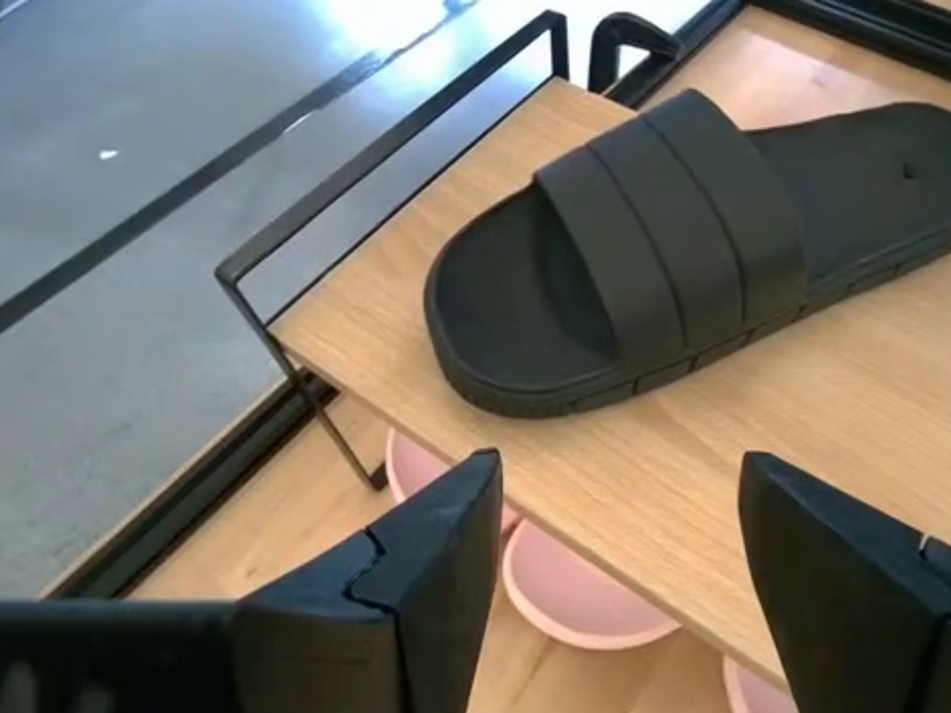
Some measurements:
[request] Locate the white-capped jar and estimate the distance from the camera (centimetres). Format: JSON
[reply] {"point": null, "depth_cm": null}
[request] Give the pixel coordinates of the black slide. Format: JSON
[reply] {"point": [707, 241]}
